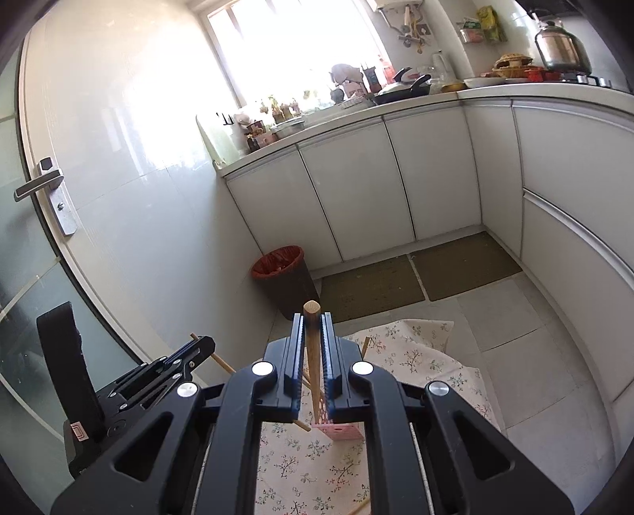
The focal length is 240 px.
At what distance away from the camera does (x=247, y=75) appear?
1320 millimetres

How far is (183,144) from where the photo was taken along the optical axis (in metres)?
0.846

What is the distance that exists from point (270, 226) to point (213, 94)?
3.069ft

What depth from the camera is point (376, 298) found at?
108.5 centimetres

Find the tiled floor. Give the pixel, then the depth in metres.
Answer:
(511, 340), 0.601 metres

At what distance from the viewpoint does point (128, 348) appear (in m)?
0.372

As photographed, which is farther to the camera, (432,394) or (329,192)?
(329,192)

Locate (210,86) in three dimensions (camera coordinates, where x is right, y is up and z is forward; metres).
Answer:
(-0.634, 1.086, 1.120)

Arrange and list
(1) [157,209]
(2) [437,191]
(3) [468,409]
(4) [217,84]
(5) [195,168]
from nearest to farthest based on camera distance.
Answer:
(3) [468,409], (1) [157,209], (5) [195,168], (2) [437,191], (4) [217,84]

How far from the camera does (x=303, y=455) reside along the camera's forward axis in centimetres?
38.4

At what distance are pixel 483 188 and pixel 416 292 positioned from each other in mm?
618

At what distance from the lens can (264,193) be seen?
44.39 inches

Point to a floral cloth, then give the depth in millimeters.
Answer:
[416,352], 491 millimeters

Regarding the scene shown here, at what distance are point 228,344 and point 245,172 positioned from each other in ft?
2.527

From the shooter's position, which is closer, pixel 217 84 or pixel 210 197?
pixel 210 197

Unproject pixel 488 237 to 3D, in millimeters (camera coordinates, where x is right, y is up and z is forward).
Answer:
(956, 133, 1078)

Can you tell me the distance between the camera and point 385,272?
3.984ft

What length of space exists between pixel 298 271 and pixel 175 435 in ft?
3.320

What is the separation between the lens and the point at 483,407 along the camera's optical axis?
317 mm
